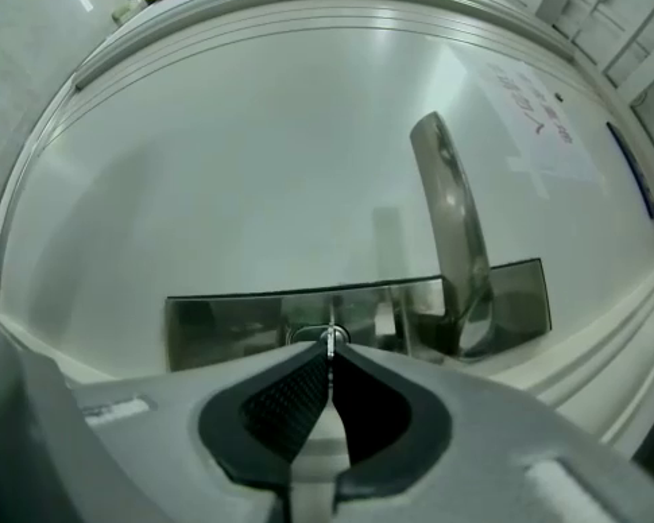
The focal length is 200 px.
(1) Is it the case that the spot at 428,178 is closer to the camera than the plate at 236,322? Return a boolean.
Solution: True
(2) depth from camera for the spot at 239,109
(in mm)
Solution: 184 mm
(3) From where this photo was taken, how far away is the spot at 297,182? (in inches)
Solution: 6.4 in
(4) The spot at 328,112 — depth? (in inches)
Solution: 7.0 in
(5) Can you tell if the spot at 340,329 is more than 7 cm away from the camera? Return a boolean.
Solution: True
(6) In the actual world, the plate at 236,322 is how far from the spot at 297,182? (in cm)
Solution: 12.1 cm
